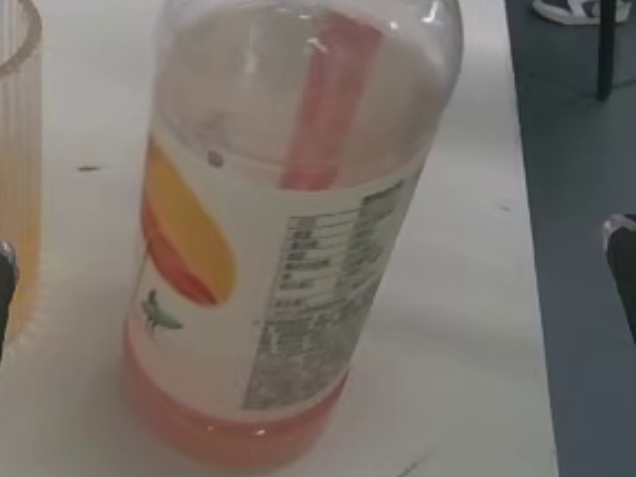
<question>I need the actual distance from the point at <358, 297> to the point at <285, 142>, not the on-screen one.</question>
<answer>5.1 cm</answer>
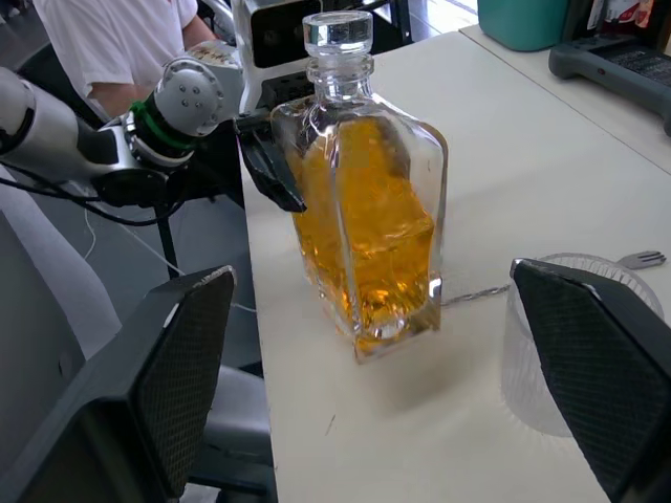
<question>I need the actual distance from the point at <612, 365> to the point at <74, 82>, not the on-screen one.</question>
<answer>109.4 cm</answer>
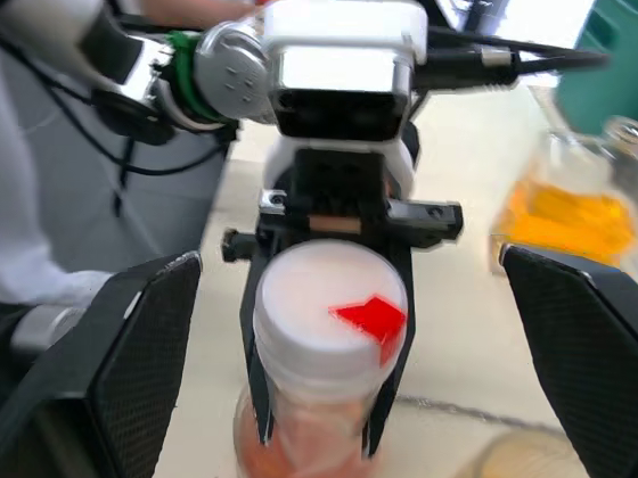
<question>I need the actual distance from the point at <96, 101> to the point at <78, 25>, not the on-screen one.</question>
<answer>5.3 cm</answer>
